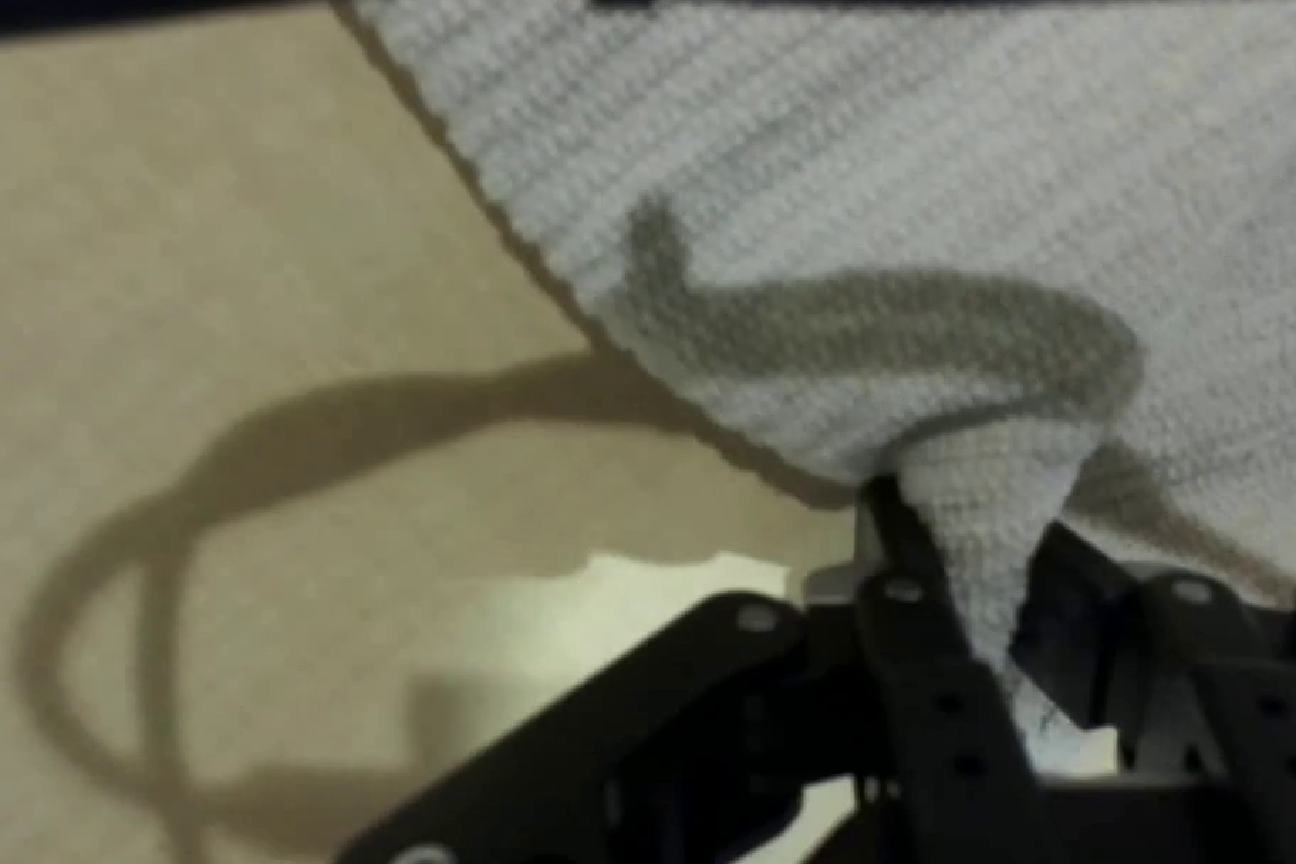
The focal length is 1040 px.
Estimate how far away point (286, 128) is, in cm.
13.4
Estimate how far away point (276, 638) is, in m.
0.16
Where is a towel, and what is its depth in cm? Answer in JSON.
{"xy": [1181, 270], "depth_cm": 15.9}
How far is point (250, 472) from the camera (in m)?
0.15
